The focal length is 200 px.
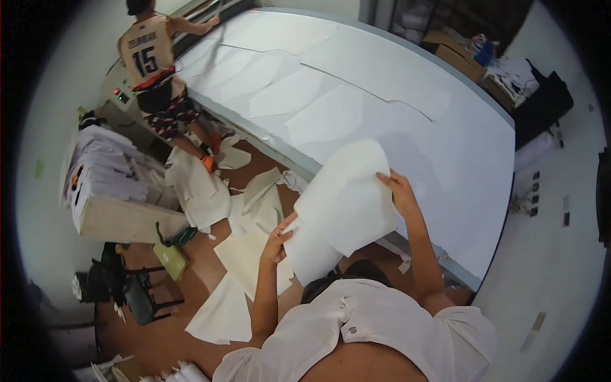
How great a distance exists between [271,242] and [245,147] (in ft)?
4.238

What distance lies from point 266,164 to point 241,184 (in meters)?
0.266

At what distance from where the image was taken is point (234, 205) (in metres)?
1.462

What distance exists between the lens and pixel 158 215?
124.3 cm

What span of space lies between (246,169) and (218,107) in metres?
0.704

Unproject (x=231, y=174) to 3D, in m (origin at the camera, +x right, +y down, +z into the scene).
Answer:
(-0.691, -0.193, 1.514)

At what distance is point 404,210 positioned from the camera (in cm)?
40.7

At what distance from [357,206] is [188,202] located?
59.45 inches

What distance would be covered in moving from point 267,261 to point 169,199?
149.8 centimetres

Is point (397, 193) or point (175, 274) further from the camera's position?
point (175, 274)

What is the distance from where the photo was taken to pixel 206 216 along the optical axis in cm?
141.1

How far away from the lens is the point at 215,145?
5.121 feet

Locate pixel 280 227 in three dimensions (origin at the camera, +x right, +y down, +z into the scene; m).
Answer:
(-0.086, 0.075, 0.488)

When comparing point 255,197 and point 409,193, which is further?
point 255,197

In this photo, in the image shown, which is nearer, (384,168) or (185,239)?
(384,168)

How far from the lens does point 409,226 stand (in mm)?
401

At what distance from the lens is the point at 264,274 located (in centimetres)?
45.7

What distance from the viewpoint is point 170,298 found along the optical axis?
1.426 metres

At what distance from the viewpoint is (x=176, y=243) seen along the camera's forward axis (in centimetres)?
135.1

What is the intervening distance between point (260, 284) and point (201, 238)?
130.7 cm

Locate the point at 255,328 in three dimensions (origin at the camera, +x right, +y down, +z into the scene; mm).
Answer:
(-144, 316, 378)
